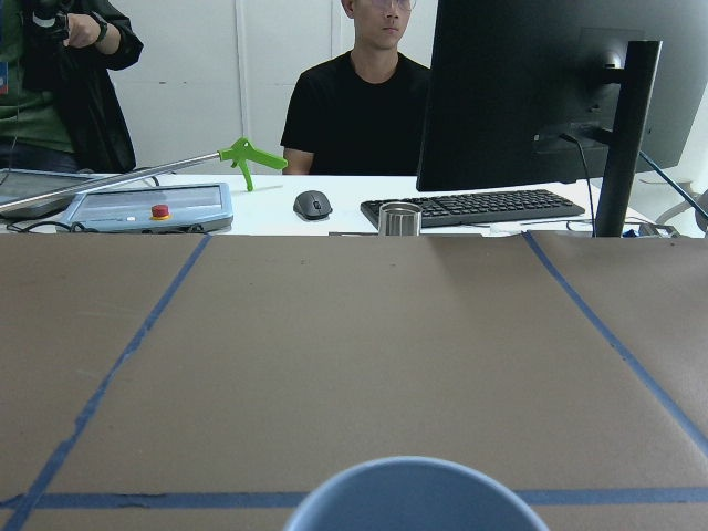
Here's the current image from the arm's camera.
Prompt: Which is the far one, the surface at x=505, y=75 or the surface at x=148, y=272?
Response: surface at x=505, y=75

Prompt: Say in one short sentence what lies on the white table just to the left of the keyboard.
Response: A dark computer mouse lies just to the left of the keyboard.

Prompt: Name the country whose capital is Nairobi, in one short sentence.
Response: Nairobi is the capital of Kenya.

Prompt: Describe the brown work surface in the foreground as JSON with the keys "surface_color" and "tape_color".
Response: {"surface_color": "brown", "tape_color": "blue"}

Prompt: In this picture, how far from the camera is the monitor @ x=530, y=100 in inches?
Response: 27.4

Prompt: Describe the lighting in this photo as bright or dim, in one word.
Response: Bright

